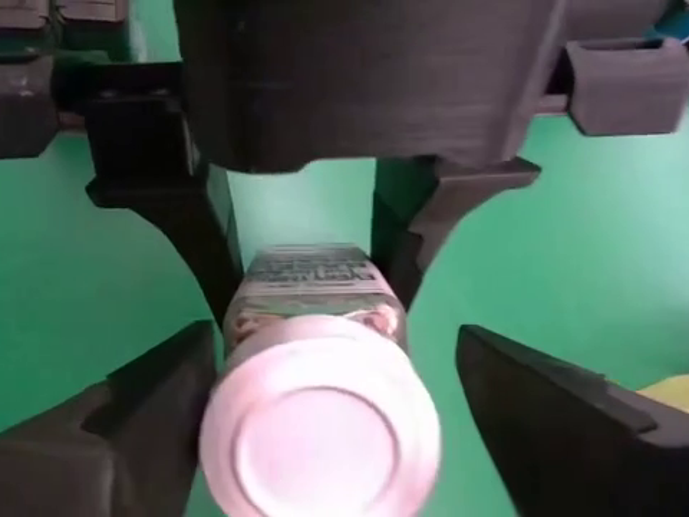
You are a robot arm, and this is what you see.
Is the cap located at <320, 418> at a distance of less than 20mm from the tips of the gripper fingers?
no

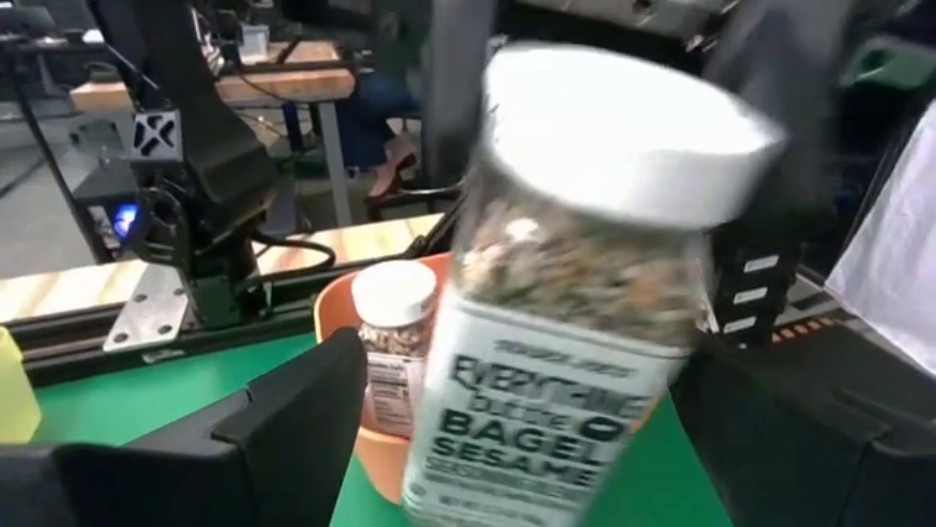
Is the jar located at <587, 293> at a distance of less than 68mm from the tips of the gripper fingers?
yes

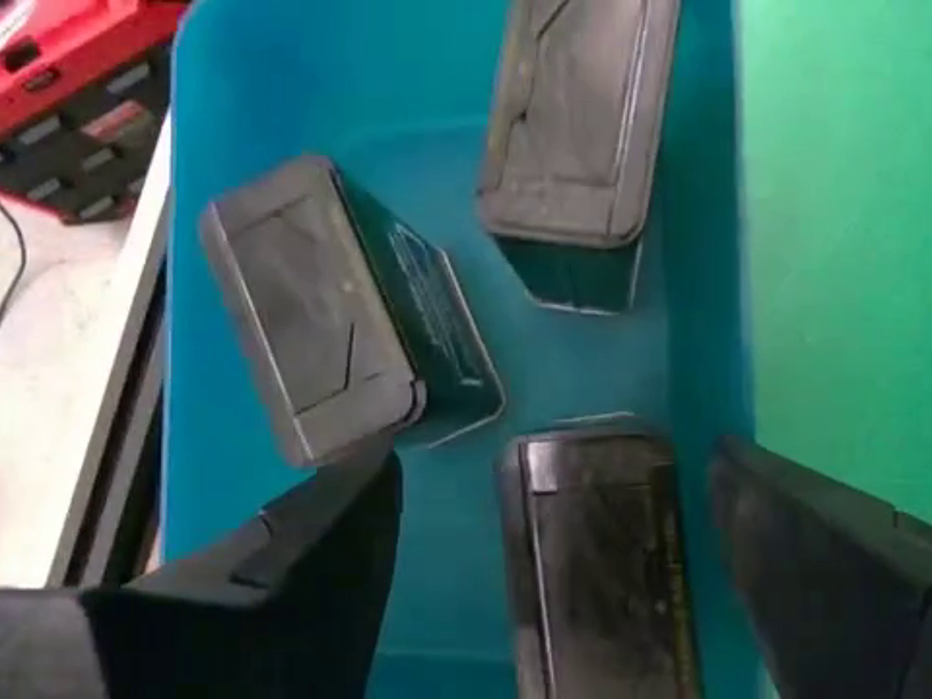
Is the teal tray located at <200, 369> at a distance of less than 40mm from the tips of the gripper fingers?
no

